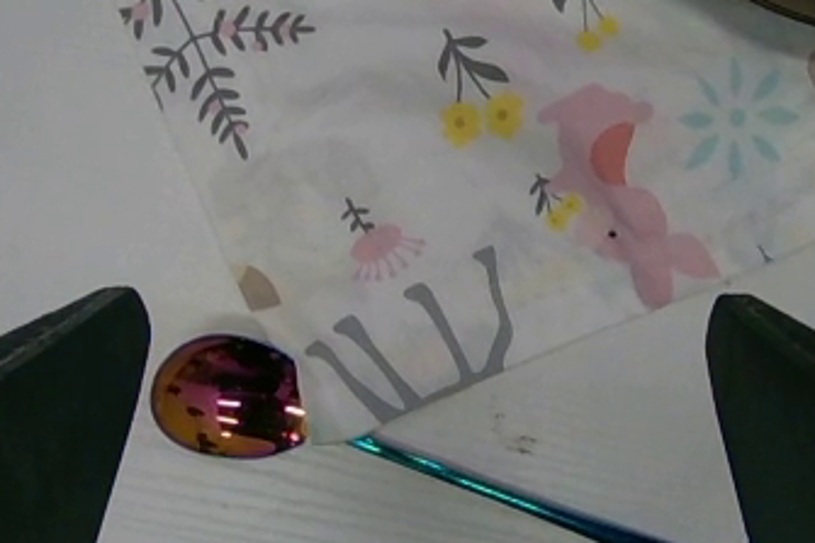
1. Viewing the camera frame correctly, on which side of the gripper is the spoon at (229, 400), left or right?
left
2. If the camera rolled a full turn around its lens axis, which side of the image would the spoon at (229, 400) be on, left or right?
left
